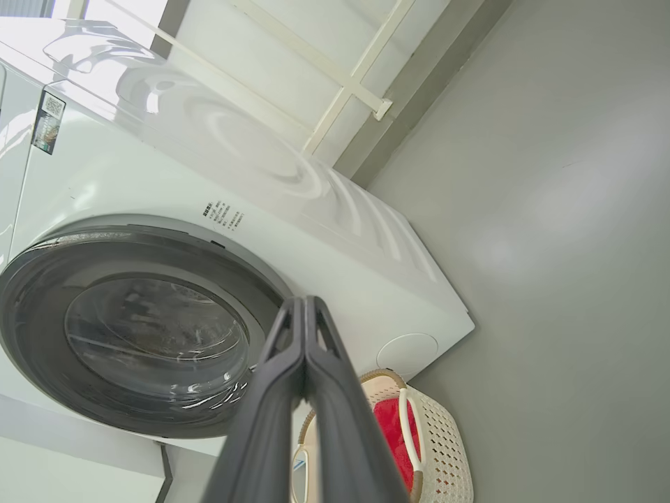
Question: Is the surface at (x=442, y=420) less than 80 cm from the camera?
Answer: yes

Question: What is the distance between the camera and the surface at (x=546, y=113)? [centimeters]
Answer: approx. 69.9 cm

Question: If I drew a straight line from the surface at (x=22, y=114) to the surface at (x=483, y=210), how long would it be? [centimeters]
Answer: approx. 75.5 cm

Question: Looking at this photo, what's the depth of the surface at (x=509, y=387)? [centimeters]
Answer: approx. 50.8 cm

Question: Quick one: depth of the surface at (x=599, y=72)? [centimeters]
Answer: approx. 62.9 cm

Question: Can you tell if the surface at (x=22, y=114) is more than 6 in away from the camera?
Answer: yes

